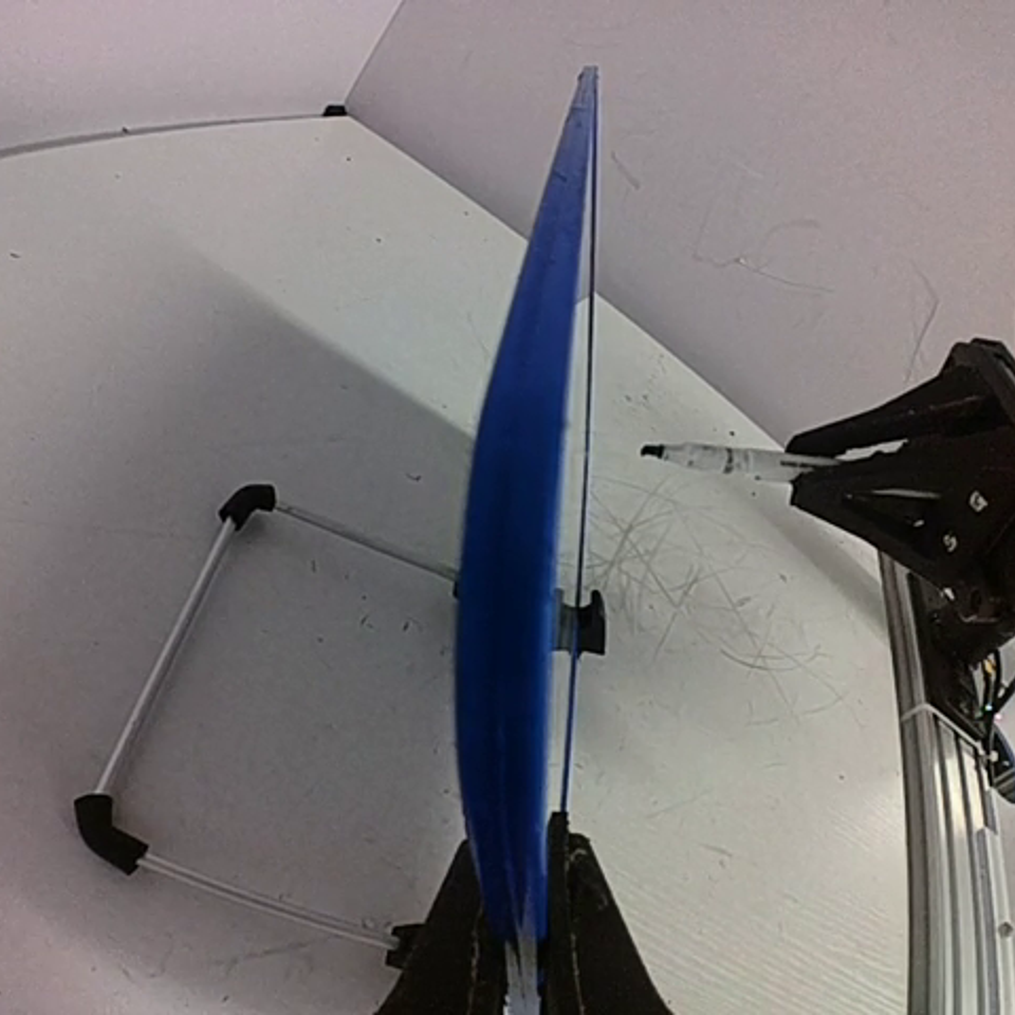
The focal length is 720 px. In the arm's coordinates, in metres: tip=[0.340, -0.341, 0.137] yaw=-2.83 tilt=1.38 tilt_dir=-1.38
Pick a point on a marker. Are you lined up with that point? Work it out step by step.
Marker: pixel (770, 466)
Spot straight below the gripper: (291, 988)
Offset right in the picture ~ 0.085 m
Offset up in the picture ~ 0.143 m
Picture right, in the arm's axes = (cos(yaw), sin(yaw)) = (cos(-2.83), sin(-2.83)) = (-0.952, -0.307)
Picture up, in the arm's axes = (-sin(yaw), cos(yaw)) = (0.307, -0.952)
Move = offset right * picture right + offset up * picture up = 0.085 * (-0.952, -0.307) + 0.143 * (0.307, -0.952) = (-0.037, -0.162) m
Target = tip + move = (0.340, -0.341) + (-0.037, -0.162) = (0.303, -0.503) m
Length of the move = sqrt((-0.037)**2 + (-0.162)**2) = 0.166 m
Lined up (within 0.02 m)? 0.166 >= 0.02, so no
